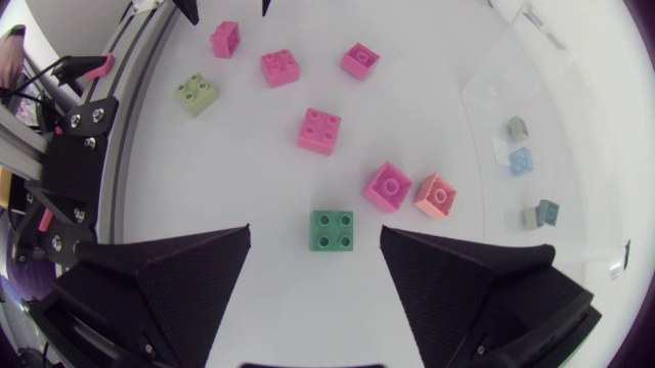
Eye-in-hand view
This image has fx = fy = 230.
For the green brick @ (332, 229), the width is 3.2cm.
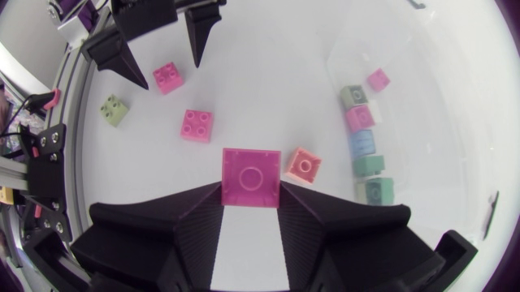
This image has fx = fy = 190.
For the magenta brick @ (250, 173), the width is 3.1cm.
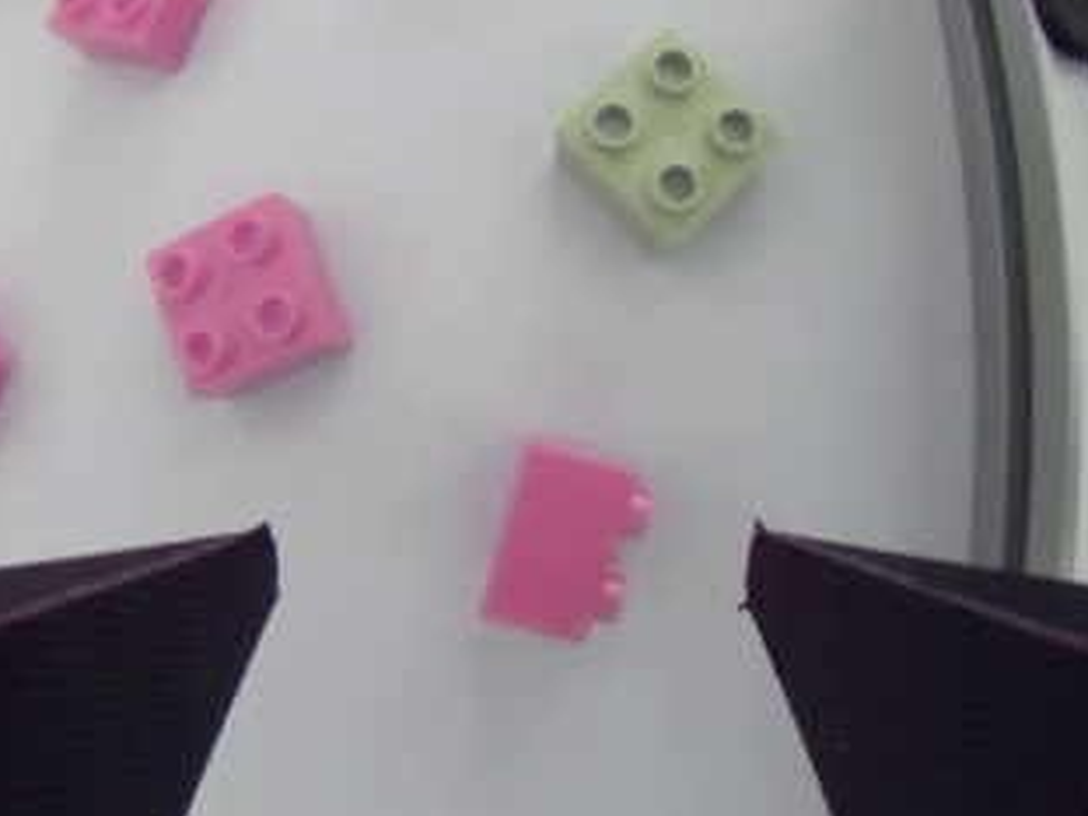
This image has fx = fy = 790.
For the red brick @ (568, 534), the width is 2.1cm.
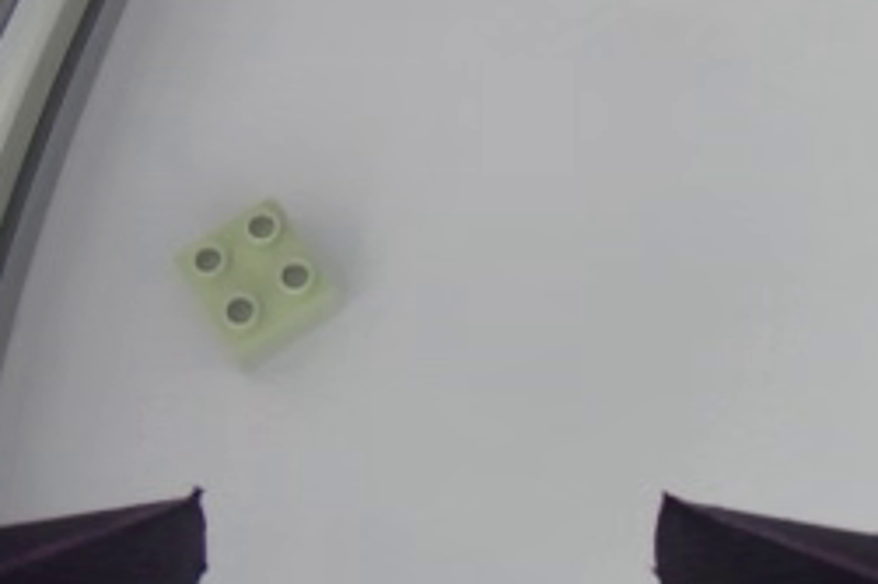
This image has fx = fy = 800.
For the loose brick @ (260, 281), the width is 3.0cm.
